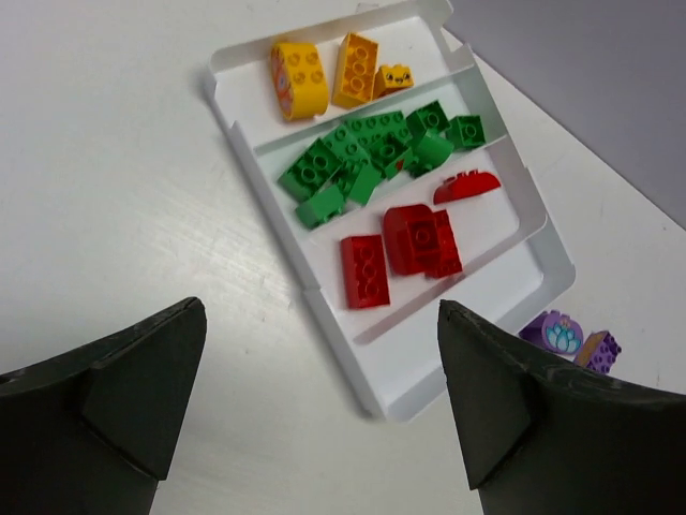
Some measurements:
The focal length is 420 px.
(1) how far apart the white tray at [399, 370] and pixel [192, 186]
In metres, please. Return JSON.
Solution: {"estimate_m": 0.245}
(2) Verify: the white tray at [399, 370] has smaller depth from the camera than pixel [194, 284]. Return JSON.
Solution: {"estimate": false}
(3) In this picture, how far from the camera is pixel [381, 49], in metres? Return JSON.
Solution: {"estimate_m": 0.423}
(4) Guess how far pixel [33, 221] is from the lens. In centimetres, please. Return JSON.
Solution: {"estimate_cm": 29.4}
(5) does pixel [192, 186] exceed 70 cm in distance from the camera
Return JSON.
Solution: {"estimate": false}
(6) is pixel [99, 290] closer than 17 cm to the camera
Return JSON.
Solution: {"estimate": false}
